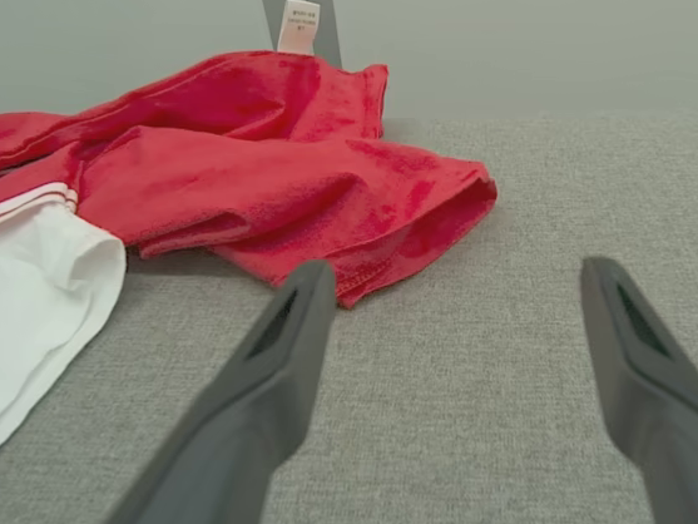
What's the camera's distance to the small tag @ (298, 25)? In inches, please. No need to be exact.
15 inches
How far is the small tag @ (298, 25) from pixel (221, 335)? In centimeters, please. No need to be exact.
22 centimeters
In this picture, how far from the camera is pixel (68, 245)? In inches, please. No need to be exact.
11 inches
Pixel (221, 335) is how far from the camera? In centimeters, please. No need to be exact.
25 centimeters
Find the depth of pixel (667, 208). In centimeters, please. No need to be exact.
28 centimeters
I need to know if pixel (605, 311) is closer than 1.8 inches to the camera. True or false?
false
